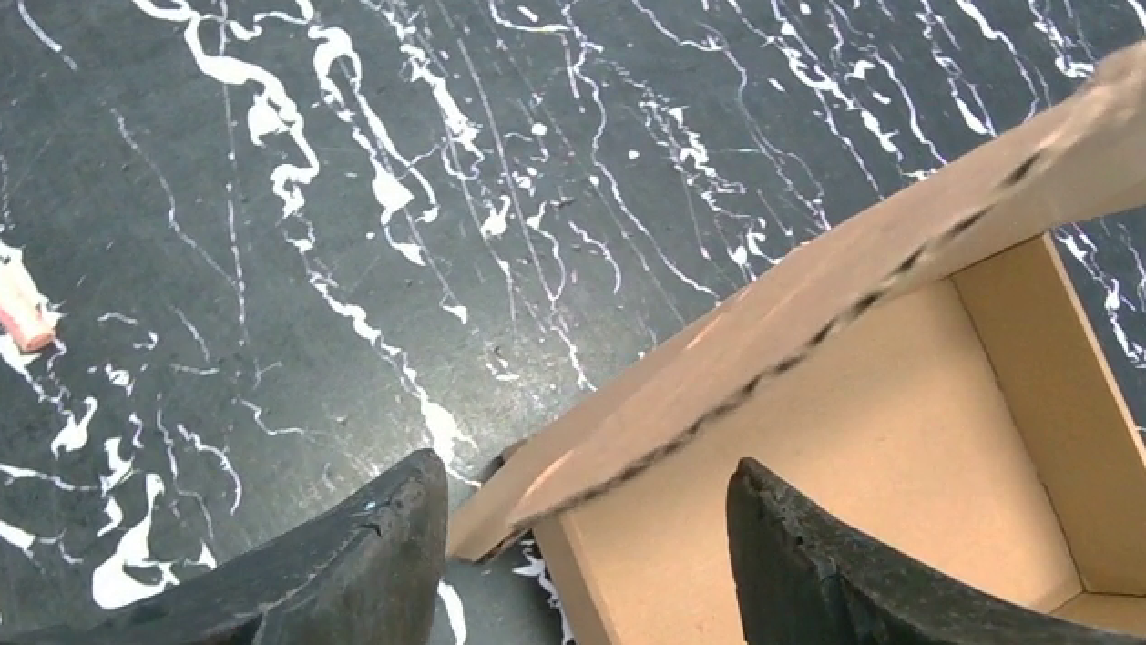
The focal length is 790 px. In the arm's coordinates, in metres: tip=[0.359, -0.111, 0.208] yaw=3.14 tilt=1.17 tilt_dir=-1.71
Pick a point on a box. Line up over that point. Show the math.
Box: at (897, 368)
Spot straight below the gripper: (446, 538)
Offset right in the image ≈ 0.223 m
Offset up in the image ≈ 0.089 m
Image right, in the arm's axes = (cos(yaw), sin(yaw)) = (cos(3.14), sin(3.14)) = (-1.000, 0.002)
Image up, in the arm's axes = (-sin(yaw), cos(yaw)) = (-0.002, -1.000)
Move = offset right × image right + offset up × image up = 0.223 × (-1.000, 0.002) + 0.089 × (-0.002, -1.000) = (-0.223, -0.089) m
New position = tip + move = (0.359, -0.111) + (-0.223, -0.089) = (0.136, -0.200) m
Distance to move = √((-0.223)² + (-0.089)²) = 0.240 m
Lined up already (within 0.02 m)? 0.240 ≥ 0.02, so no
